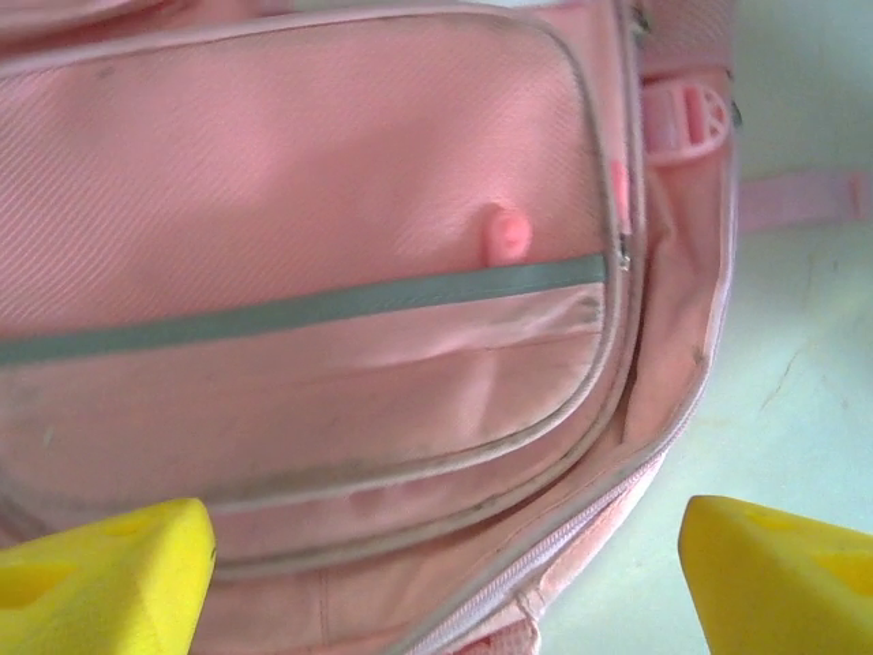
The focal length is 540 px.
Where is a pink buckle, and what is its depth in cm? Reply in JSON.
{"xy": [686, 116], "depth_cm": 21.9}
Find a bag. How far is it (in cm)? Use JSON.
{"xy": [247, 310], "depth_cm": 16.3}
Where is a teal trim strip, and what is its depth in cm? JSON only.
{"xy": [508, 280], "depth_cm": 17.1}
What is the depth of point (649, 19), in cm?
22.4
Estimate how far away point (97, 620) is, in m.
0.07
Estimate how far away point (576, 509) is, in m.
0.17
